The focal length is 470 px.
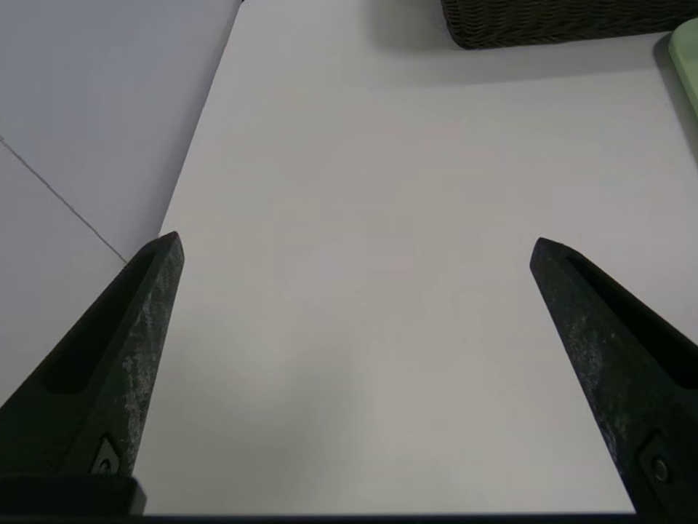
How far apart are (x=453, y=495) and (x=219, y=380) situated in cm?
16.0

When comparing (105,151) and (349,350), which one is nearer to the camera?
(349,350)

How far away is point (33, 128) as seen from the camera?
0.905 feet

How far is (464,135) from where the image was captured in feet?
1.30

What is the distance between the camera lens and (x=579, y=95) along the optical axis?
400 mm

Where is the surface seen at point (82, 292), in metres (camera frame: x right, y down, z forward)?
(-0.188, 0.021, 0.318)

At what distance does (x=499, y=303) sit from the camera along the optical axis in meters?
0.31

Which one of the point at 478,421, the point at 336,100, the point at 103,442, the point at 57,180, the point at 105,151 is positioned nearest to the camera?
the point at 103,442

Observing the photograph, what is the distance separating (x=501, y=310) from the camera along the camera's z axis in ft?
1.01

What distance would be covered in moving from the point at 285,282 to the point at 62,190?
163 mm

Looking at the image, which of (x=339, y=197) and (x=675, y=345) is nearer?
(x=675, y=345)

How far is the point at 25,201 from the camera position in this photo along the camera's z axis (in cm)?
27.0

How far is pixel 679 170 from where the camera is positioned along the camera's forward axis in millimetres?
347

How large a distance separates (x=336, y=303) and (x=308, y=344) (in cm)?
3.5

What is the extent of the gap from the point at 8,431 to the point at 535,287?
0.992 ft

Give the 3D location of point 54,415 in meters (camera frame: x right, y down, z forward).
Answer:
(-0.044, 0.023, 0.066)

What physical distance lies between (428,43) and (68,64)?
32.5 centimetres

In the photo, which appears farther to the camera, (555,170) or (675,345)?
(555,170)

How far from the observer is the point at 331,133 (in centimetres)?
42.1

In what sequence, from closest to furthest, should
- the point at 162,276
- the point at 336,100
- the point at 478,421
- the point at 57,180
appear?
the point at 162,276
the point at 478,421
the point at 57,180
the point at 336,100

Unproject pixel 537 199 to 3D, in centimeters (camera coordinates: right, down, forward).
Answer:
(13.7, -4.6, 35.1)

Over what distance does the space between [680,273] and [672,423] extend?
0.914 ft

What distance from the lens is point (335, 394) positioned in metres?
0.29
